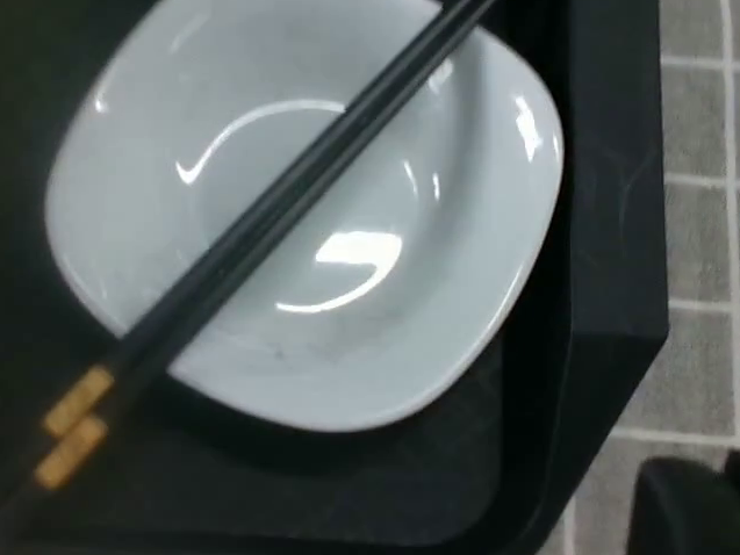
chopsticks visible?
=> yep
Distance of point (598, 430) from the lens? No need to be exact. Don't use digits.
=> two hundred seventy-seven millimetres
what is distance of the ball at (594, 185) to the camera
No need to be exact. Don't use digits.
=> not in view
